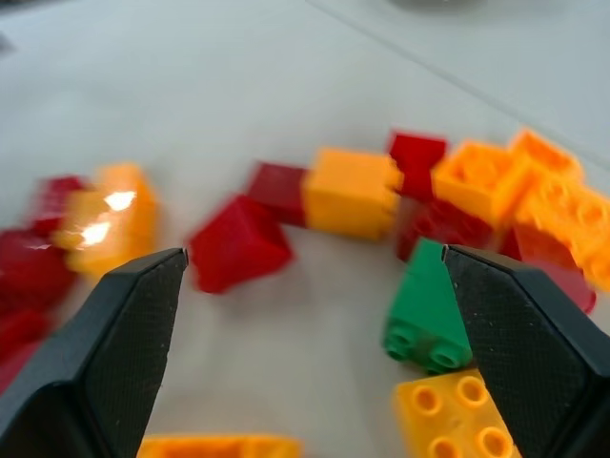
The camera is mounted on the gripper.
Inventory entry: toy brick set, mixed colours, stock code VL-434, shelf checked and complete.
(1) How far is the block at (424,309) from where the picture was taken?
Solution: 12 cm
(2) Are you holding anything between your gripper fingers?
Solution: No, my gripper fingers are open with nothing held between them.
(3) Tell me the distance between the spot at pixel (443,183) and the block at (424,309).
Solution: 6 cm
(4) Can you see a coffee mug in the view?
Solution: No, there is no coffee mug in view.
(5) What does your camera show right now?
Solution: Red, yellow-orange and green toy building blocks are scattered on a pale surface, with the two dark fingers of my gripper in the foreground.
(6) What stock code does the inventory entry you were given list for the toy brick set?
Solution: The stock code is VL-434.
